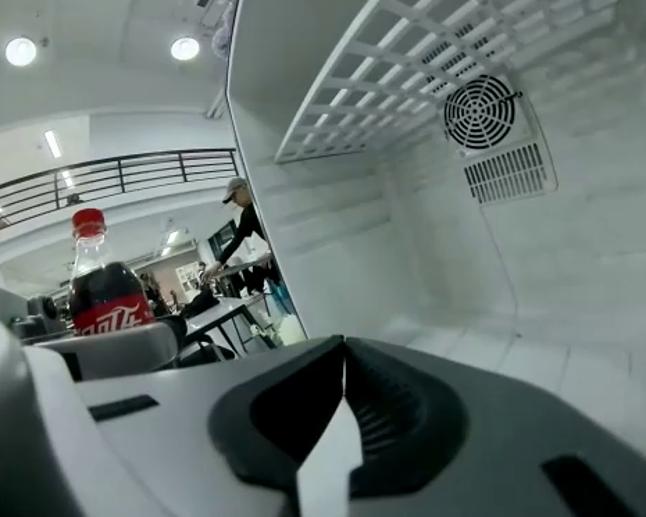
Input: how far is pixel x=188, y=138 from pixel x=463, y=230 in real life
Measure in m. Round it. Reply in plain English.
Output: A string stretched from pixel x=463, y=230 to pixel x=188, y=138 would measure 5.70 m.
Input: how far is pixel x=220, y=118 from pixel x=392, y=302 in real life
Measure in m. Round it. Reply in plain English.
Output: A string stretched from pixel x=392, y=302 to pixel x=220, y=118 would measure 6.23 m.
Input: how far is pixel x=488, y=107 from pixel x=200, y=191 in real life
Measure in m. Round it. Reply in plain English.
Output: A string stretched from pixel x=200, y=191 to pixel x=488, y=107 would measure 4.95 m.
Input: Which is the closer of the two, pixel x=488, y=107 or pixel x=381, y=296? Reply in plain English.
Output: Of pixel x=488, y=107 and pixel x=381, y=296, nearest the camera position is pixel x=488, y=107.
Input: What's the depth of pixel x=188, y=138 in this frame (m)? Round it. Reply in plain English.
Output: Pixel x=188, y=138 appears at a camera distance of 4.02 m.
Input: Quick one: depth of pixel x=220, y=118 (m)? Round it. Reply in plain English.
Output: The distance between the lens and pixel x=220, y=118 is 4.54 m.
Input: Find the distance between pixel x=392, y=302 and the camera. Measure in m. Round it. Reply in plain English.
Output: From where the picture was taken, pixel x=392, y=302 is about 0.33 m away.
